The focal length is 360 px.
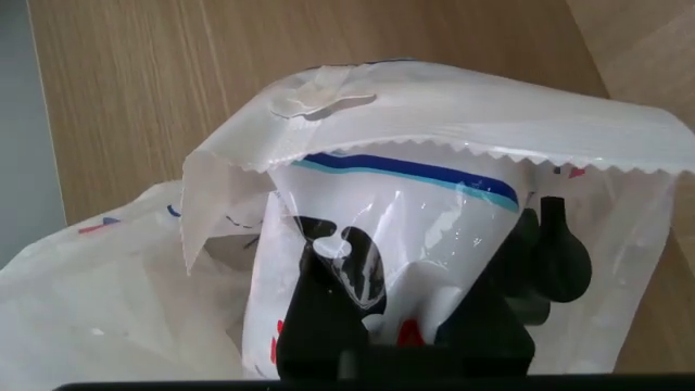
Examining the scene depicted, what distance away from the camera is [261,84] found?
291 millimetres

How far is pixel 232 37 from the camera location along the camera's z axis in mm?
297

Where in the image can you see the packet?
[434, 206]

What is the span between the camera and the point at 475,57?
323 millimetres

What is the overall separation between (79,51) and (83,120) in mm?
59

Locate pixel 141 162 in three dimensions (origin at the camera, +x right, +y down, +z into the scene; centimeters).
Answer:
(-15.4, -2.4, 26.6)

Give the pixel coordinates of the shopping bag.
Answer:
(119, 304)

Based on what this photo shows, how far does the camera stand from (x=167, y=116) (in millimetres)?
276

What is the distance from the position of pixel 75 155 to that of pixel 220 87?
118 mm

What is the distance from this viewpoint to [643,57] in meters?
0.29

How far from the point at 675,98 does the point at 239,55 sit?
0.35m

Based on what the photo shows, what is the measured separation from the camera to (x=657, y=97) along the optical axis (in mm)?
290

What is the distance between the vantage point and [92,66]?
0.910 ft

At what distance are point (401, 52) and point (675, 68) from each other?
0.692ft

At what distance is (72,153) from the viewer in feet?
0.86

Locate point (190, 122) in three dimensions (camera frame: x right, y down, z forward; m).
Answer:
(-0.122, -0.057, 0.277)
